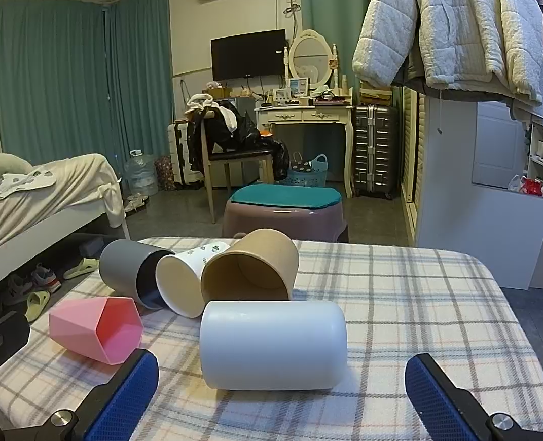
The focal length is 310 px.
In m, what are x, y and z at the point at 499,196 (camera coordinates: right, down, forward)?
(0.890, -0.127, 0.994)

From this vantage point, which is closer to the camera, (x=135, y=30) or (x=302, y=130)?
(x=302, y=130)

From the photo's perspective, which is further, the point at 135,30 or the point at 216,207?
the point at 135,30

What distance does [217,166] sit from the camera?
2.49 metres

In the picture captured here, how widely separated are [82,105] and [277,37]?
7.306 ft

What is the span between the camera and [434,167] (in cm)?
106.0

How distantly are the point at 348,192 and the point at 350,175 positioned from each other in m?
0.13

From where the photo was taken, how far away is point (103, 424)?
62 mm

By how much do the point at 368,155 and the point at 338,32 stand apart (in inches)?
45.77

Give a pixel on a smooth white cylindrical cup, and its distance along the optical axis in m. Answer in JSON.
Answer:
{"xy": [273, 345], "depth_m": 0.196}

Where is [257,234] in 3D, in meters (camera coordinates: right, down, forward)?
(-0.015, 0.015, 0.328)

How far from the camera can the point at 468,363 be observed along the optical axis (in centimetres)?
21.8

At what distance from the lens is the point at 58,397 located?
8.19 inches

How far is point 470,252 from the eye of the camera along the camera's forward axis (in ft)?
3.63

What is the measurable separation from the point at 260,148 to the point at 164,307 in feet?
5.38

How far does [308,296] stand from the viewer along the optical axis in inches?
13.58

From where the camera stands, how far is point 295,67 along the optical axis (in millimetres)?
2489

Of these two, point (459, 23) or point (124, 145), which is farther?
point (124, 145)
